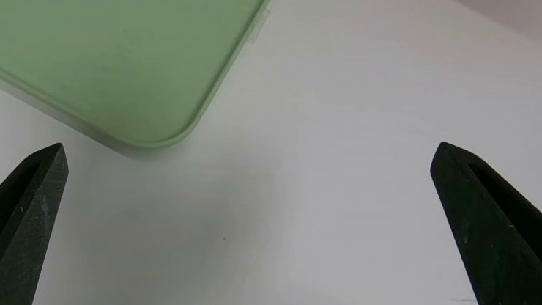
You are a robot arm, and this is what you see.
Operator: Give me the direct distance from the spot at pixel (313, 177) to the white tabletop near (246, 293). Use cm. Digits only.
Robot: 8.4
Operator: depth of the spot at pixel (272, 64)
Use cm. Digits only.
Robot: 32.7
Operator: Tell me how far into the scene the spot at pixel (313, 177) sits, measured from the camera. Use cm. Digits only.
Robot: 30.5
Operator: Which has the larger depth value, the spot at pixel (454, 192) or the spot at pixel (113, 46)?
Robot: spot at pixel (113, 46)
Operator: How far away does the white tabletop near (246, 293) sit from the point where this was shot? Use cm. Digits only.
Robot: 27.0
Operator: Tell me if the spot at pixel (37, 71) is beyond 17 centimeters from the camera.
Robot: yes
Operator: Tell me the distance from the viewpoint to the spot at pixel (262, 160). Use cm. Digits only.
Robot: 30.1
